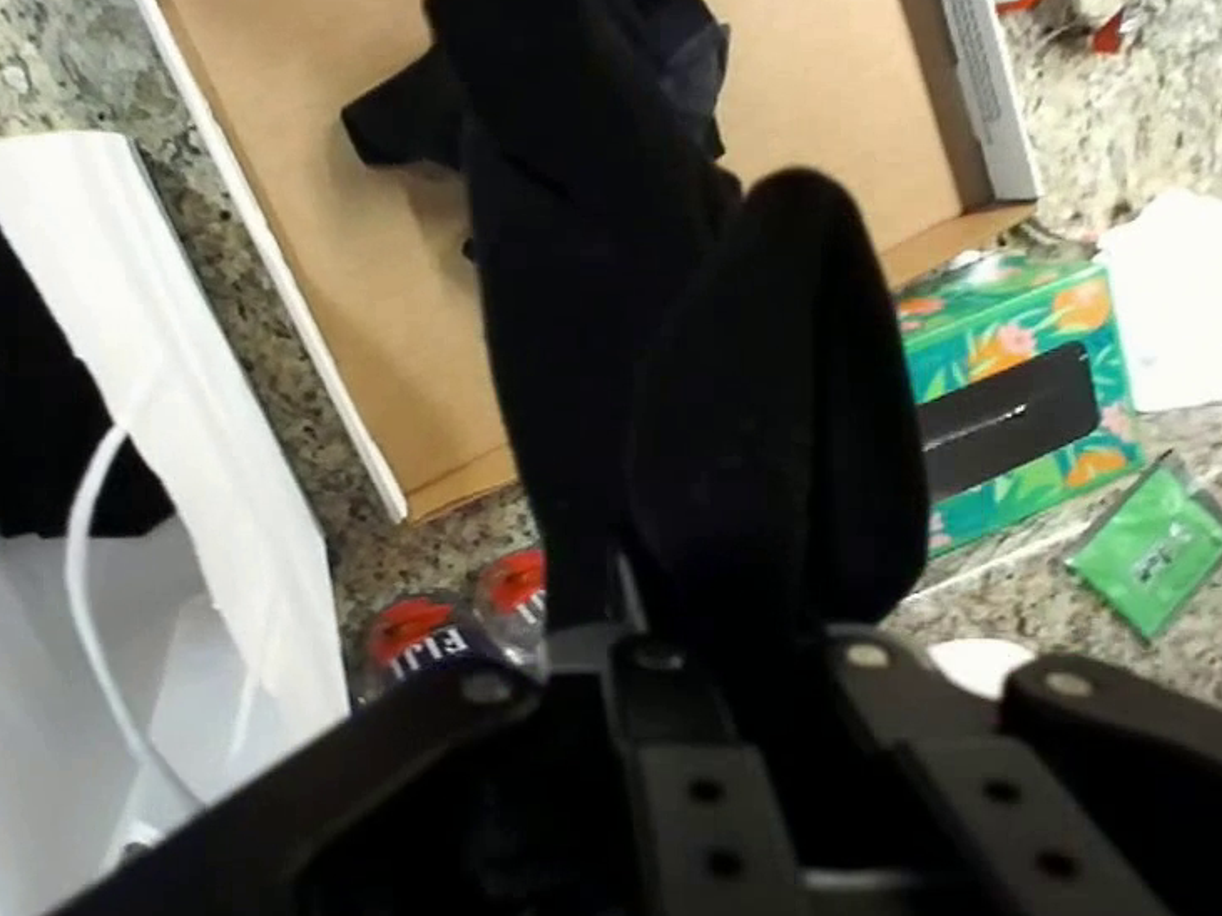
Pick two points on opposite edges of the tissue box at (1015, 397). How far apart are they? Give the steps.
Real size ≈ 15.0 cm
Opposite edges: (988, 255), (1038, 512)
Size in the image = √((1038 − 988)² + (512 − 255)²) = 262 px
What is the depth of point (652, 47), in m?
0.614
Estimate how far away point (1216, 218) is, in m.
0.745
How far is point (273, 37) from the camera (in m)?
0.603
